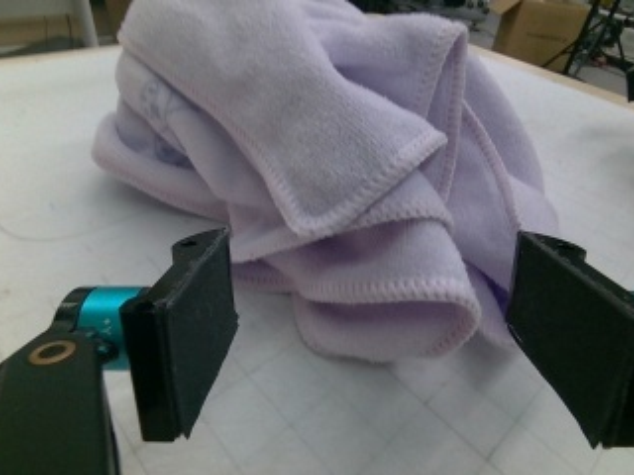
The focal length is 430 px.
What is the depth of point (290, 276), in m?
0.154
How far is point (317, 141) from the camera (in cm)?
13.3
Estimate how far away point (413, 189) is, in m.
0.128
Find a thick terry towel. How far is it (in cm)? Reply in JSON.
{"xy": [312, 123], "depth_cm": 13.5}
